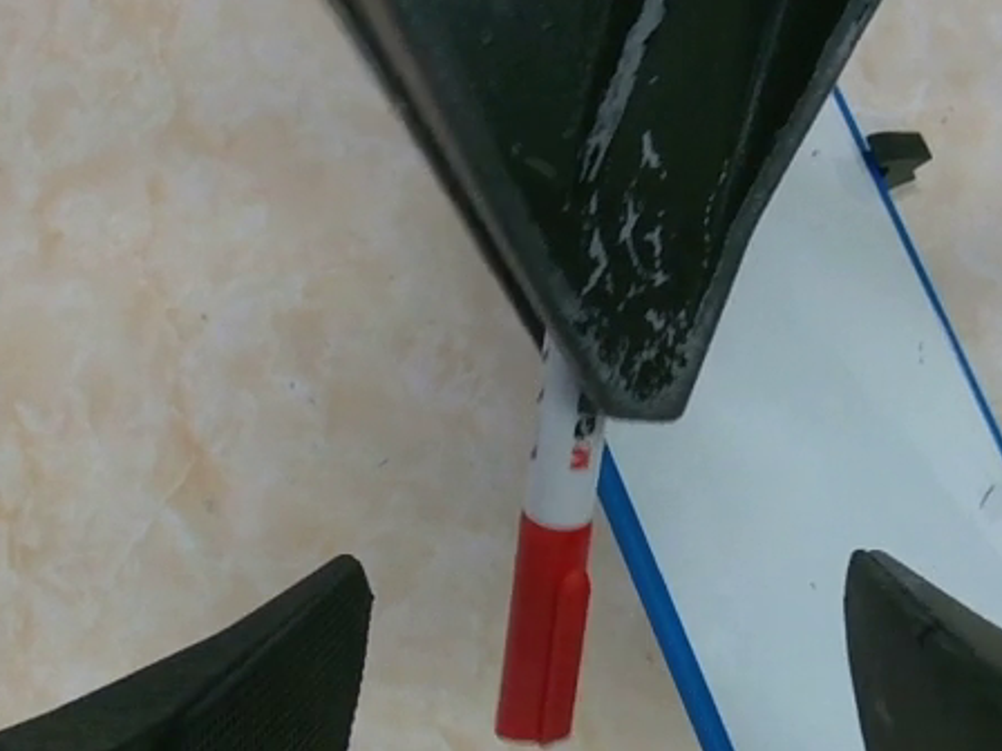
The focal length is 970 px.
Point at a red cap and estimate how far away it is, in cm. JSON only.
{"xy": [549, 557], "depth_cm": 14.0}
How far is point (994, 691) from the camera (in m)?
0.091
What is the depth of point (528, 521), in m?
0.139
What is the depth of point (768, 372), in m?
0.284
